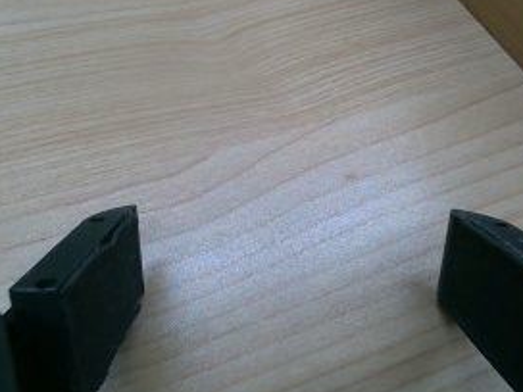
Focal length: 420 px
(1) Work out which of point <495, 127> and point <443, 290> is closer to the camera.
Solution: point <443, 290>
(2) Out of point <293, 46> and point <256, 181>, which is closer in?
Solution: point <256, 181>
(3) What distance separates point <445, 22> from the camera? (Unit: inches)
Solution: 6 inches
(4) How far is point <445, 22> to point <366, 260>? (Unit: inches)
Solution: 4 inches
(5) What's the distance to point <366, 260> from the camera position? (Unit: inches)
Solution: 4 inches
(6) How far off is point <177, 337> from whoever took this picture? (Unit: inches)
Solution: 4 inches
